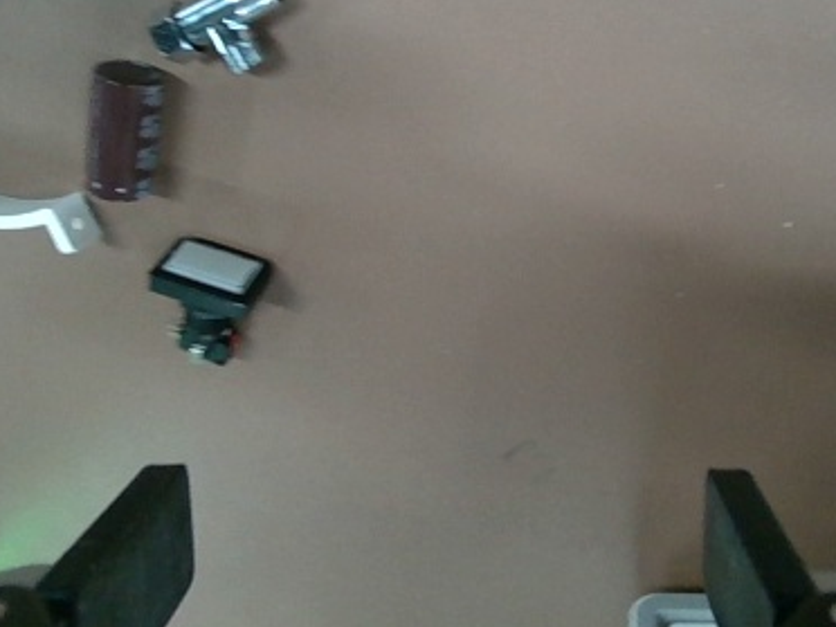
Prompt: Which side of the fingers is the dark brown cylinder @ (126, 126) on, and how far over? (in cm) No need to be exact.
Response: 16 cm left

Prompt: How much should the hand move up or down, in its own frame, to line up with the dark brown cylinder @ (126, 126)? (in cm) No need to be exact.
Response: 7 cm up

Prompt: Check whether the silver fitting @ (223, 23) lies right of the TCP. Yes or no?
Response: no

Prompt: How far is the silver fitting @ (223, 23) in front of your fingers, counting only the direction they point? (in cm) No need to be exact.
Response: 22 cm

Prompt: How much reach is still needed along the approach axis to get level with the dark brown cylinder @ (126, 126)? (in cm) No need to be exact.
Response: 24 cm

